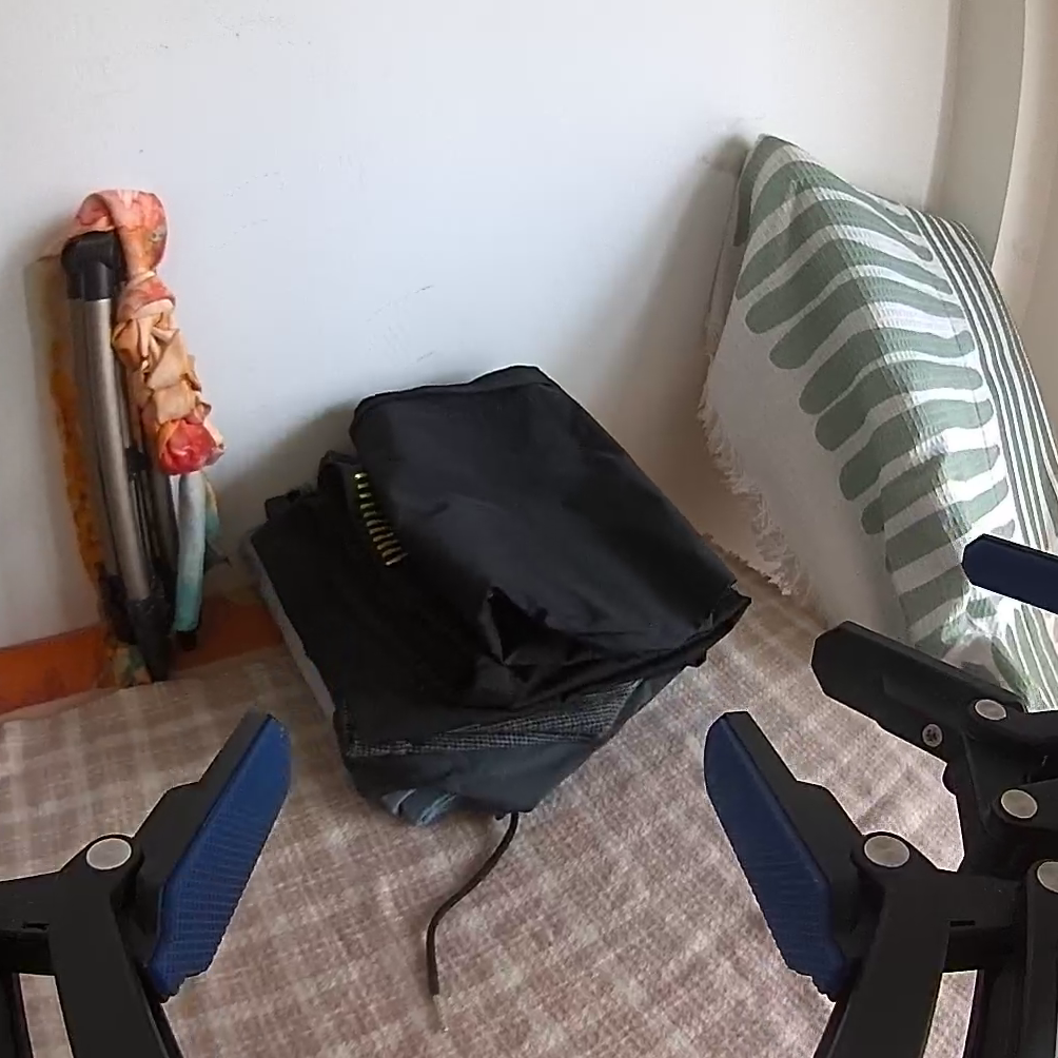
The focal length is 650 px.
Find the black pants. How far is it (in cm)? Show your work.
Location: (541, 521)
Endpoints: (346, 452), (601, 746)
Size in pixels = sqrt((601 - 346)**2 + (746 - 452)**2) = 389 px
Actual size ~ 24.9 cm
Distance = focal length * actual size / size in pixels = 650 * 24.9 / 389 = 41.6 cm
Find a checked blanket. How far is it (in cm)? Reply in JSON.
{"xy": [595, 1037], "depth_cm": 24.4}
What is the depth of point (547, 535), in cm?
39.3
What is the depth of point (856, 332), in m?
0.489
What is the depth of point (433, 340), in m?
0.489
